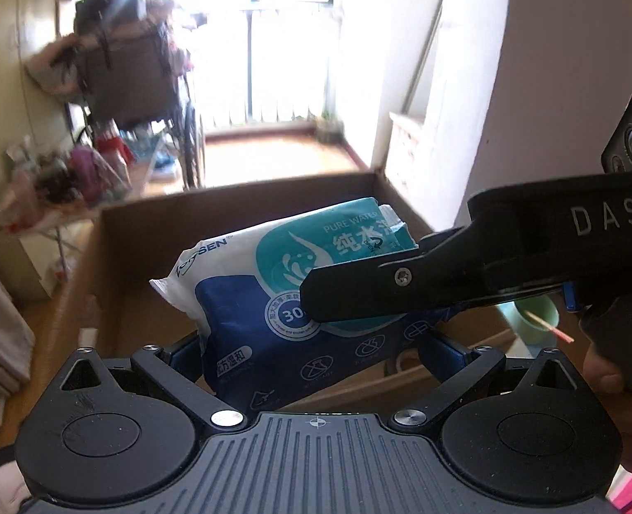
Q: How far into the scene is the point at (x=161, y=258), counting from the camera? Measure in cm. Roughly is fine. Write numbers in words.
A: thirty-one centimetres
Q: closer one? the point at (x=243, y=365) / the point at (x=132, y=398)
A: the point at (x=132, y=398)
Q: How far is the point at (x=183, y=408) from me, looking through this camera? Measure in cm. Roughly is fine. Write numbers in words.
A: seven centimetres
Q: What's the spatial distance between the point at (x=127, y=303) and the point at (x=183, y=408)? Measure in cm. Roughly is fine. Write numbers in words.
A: thirty centimetres
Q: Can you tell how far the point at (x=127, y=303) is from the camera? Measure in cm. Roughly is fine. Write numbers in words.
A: thirty centimetres
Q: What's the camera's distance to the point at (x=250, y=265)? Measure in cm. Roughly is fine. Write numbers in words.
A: twelve centimetres
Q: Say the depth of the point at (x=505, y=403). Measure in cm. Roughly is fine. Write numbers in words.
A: six centimetres
